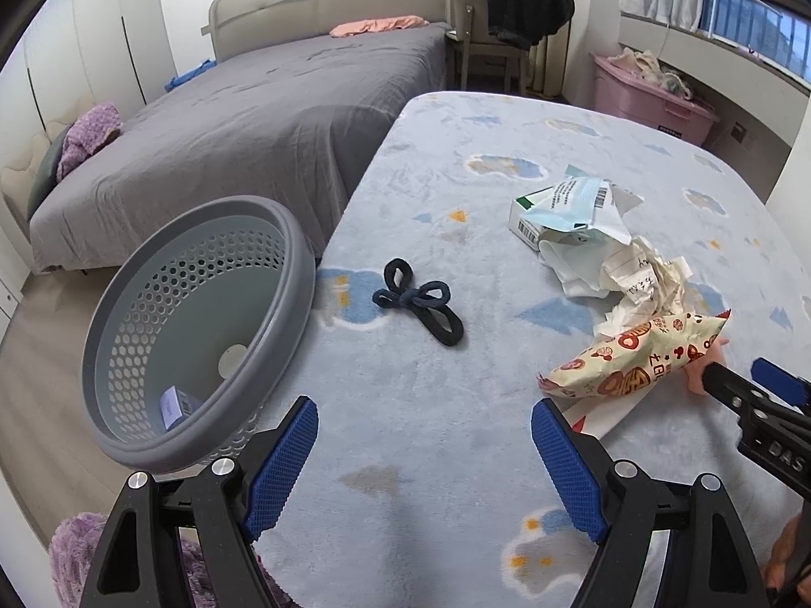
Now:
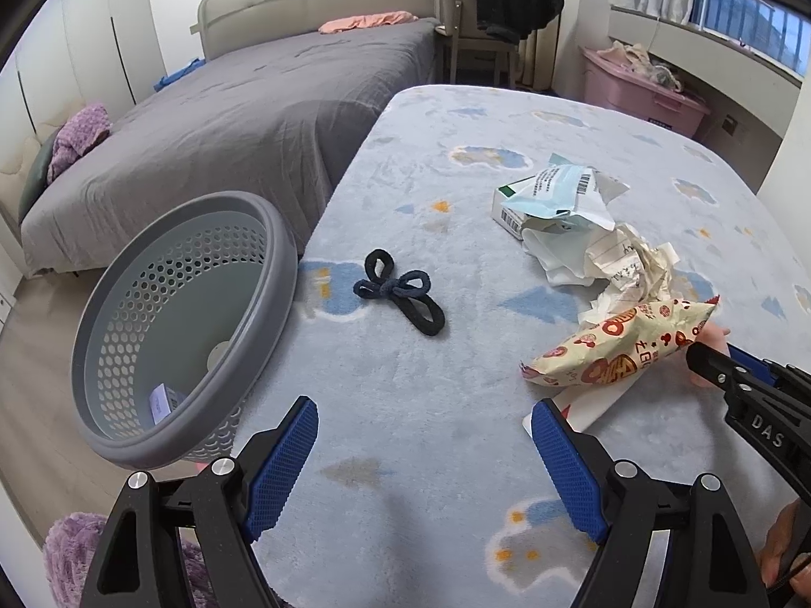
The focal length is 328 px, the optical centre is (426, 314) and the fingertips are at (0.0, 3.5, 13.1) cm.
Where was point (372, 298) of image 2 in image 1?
[391, 307]
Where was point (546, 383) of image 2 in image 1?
[564, 395]
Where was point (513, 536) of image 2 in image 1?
[528, 543]
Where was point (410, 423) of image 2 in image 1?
[429, 432]
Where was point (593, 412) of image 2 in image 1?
[607, 423]
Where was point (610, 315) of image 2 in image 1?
[625, 328]
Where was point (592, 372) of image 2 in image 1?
[608, 385]
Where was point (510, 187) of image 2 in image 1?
[527, 199]
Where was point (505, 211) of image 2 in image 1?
[523, 223]
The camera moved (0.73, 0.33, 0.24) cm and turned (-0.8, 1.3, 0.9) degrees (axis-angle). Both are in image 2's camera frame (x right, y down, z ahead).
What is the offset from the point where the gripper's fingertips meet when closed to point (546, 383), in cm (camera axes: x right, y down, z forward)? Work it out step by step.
Same point in image 1: (564, 395)
Lens distortion: too large to triangulate
Depth ≈ 14.9 cm
Right of the camera ≈ 5.9 cm
Down from the camera ≈ 3.3 cm
Offset = (right, down, depth) - fingertips = (5.9, 3.3, 14.9) - (0.0, 3.5, 13.1) = (5.9, -0.2, 1.8) cm
Is that point where the fingertips would close? no
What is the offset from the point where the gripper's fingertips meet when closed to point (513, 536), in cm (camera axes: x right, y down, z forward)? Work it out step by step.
Same point in image 1: (528, 543)
Lens distortion: too large to triangulate
Depth ≈ 12.9 cm
Right of the camera ≈ 4.2 cm
Down from the camera ≈ 10.8 cm
Offset = (right, down, depth) - fingertips = (4.2, 10.8, 12.9) - (0.0, 3.5, 13.1) = (4.2, 7.3, -0.2) cm
Is that point where the fingertips would close? no
